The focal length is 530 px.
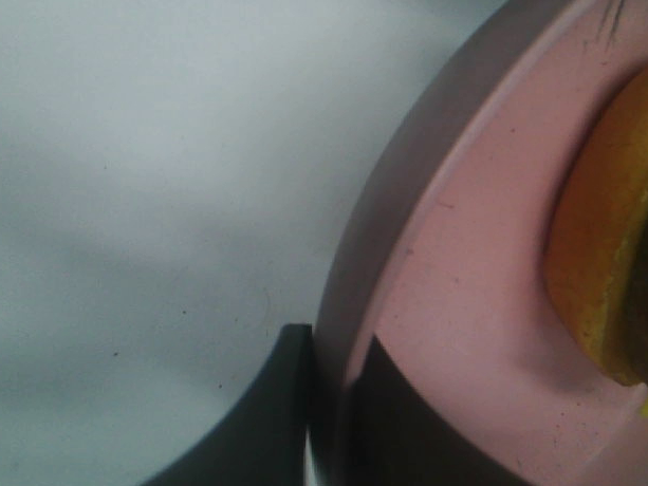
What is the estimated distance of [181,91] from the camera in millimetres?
211

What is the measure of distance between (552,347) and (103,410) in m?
0.191

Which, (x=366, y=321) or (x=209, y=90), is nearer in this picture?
(x=366, y=321)

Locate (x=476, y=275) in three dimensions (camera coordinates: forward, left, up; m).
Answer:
(0.143, -0.041, -0.009)

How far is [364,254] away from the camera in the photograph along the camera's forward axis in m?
0.094

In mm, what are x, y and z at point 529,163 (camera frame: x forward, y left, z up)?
(137, -53, 21)

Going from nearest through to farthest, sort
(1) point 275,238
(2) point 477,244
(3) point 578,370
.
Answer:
(2) point 477,244
(3) point 578,370
(1) point 275,238

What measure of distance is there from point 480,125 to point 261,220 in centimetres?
17.2

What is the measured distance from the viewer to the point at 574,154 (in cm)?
14.6

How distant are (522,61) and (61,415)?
9.20 inches

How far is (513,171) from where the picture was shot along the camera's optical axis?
13.5 cm

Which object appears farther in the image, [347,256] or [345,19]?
[345,19]

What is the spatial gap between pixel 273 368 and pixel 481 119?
5.5 cm

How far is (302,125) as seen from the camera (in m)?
0.240

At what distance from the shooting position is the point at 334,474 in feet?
0.313

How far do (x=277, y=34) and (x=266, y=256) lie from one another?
0.100m

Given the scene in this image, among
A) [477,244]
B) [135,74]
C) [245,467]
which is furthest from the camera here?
[135,74]

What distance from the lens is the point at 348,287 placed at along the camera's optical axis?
0.097m

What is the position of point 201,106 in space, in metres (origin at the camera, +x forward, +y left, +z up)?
(0.216, 0.050, 0.056)

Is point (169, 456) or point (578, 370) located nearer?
point (578, 370)

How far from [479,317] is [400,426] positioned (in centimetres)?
7.9

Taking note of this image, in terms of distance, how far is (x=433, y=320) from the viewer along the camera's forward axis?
13.7cm

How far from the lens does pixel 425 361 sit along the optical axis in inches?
5.39
